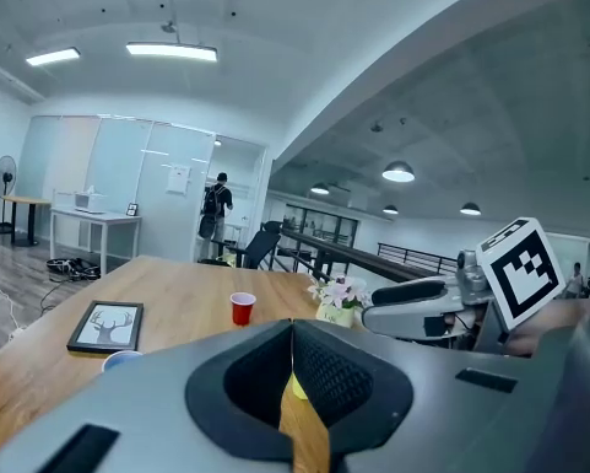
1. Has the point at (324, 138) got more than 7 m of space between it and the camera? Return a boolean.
false
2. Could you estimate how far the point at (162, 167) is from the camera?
approximately 2.60 m
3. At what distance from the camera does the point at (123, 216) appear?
approximately 2.15 m
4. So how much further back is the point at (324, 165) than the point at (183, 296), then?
approximately 4.79 m
